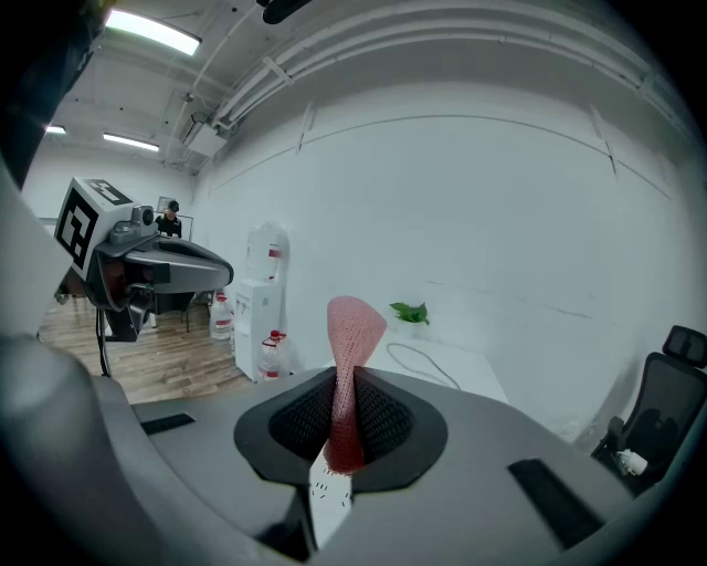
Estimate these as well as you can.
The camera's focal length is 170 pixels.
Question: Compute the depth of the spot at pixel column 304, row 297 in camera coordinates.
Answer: 125.6 cm

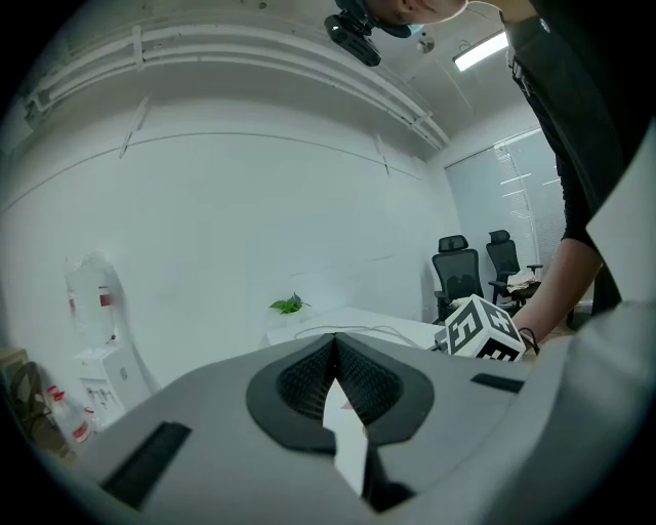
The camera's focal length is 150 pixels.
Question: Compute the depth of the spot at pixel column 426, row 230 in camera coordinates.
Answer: 202.0 cm

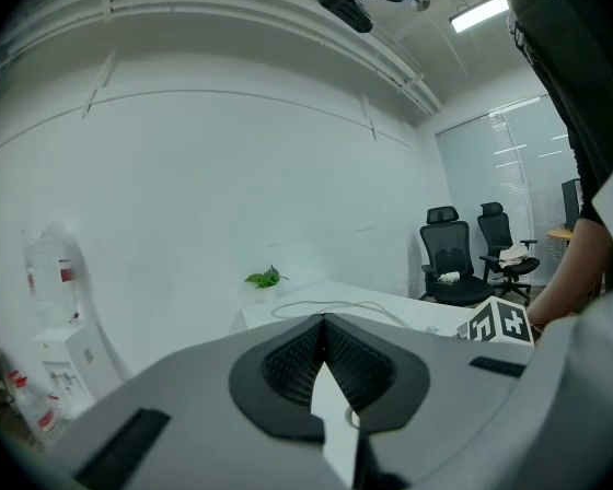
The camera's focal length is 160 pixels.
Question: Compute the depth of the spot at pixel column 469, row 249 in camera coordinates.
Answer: 131.8 cm

